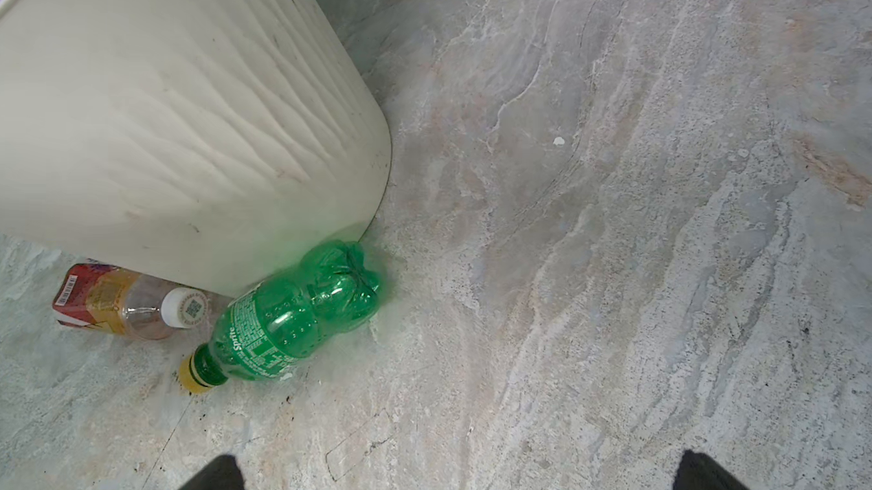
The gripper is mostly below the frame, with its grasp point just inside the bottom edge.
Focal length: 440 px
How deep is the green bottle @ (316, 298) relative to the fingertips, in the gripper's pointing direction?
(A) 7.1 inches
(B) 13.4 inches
A
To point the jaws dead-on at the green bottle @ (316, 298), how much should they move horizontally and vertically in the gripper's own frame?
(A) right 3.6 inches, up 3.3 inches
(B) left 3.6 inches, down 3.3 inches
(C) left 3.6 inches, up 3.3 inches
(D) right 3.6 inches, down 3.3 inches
B
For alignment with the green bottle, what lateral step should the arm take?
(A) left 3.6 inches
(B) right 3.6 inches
A
